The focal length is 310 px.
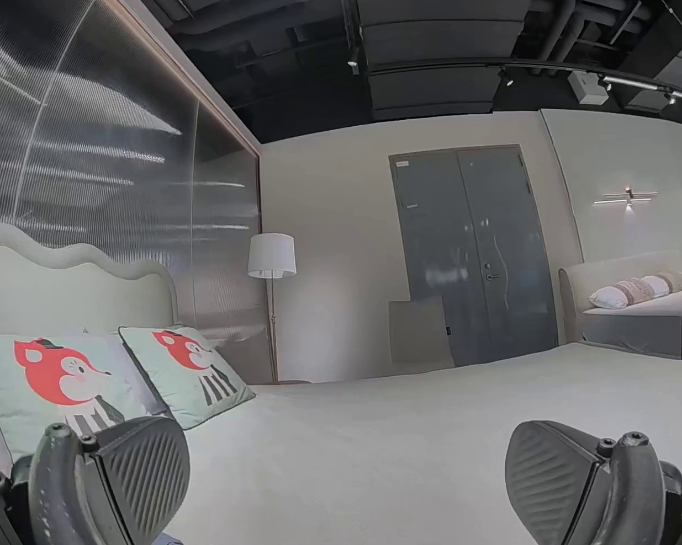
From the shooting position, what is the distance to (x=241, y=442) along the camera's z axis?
67.9cm

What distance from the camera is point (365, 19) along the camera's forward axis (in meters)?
1.768

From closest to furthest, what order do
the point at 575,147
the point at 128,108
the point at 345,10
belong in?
the point at 128,108
the point at 345,10
the point at 575,147

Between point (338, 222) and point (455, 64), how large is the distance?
185.7 cm

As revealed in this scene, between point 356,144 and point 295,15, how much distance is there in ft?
4.907

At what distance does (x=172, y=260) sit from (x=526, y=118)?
3717mm

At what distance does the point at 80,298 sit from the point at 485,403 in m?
1.408

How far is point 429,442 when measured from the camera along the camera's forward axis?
0.573 m

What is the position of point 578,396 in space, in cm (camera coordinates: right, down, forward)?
(58.6, 30.8, 59.0)

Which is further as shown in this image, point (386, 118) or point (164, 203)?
point (386, 118)

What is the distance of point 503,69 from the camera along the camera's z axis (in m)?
2.198

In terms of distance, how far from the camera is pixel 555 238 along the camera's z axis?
8.846ft

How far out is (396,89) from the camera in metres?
2.640

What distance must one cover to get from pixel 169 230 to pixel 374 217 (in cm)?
189.5

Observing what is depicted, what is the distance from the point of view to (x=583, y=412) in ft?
1.623

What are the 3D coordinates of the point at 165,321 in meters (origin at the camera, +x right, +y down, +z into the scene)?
(-0.883, 0.243, 1.417)

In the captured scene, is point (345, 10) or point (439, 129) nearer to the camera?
point (345, 10)

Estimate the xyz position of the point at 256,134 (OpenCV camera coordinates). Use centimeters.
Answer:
(-98.6, -159.5, 334.0)

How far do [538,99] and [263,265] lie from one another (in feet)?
11.805

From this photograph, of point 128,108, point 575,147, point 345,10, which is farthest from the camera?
point 575,147

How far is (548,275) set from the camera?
2.676 meters

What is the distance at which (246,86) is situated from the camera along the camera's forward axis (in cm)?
343.4

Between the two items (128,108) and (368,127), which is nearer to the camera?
(128,108)
